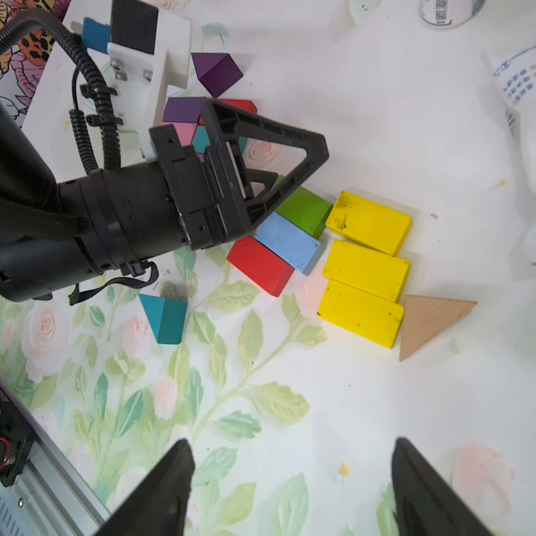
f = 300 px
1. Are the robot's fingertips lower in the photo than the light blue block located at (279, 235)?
Yes.
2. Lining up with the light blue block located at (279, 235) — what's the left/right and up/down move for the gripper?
1.2 cm left and 0.2 cm up to line up with the light blue block located at (279, 235).
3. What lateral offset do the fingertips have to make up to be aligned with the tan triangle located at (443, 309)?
It's 9.6 cm right.
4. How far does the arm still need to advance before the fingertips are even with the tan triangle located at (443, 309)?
10.1 cm in the pointing direction.
